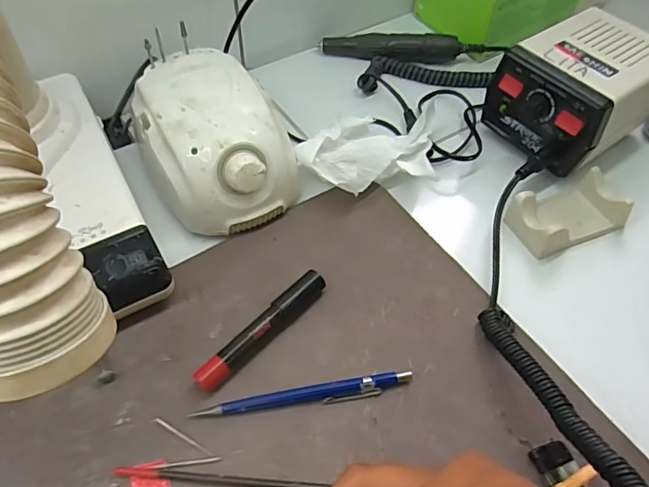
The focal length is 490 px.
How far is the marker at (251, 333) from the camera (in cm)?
33.4
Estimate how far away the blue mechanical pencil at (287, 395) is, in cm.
31.1
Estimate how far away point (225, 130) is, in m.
0.357
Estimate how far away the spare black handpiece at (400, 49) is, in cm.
51.9
